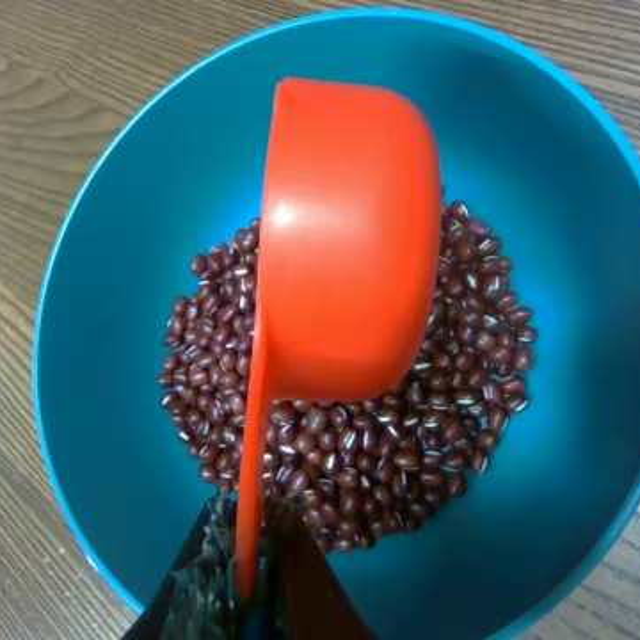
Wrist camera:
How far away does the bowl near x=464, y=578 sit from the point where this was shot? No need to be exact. 0.14m.
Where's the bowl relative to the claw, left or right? Right.
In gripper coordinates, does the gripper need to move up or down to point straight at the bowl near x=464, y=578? Down.
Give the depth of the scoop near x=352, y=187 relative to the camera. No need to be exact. 0.09m.
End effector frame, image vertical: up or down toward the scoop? Up.
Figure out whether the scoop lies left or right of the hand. Right.
